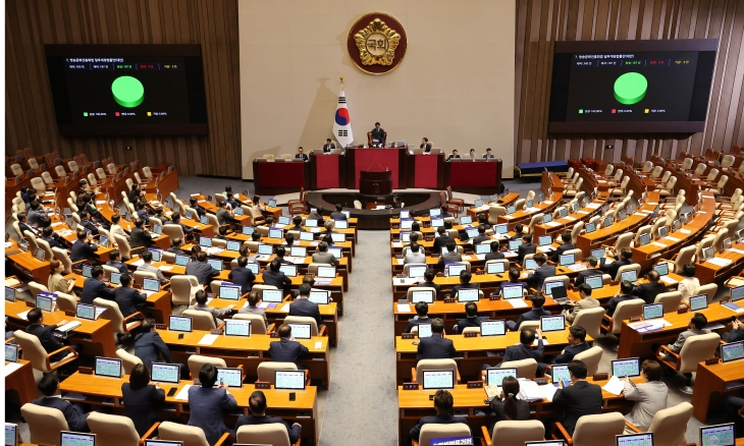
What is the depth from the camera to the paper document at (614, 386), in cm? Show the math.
Edge pixels: (607, 381), (622, 391)
True span across the view ≈ 16.6 cm
Span in pixels = √((622 − 607)² + (391 − 381)²) = 18 px
Focal length ≈ 560 px
Distance from the camera = focal length × true span ÷ span in pixels = 560 × 16.6 ÷ 18 = 516.4 cm
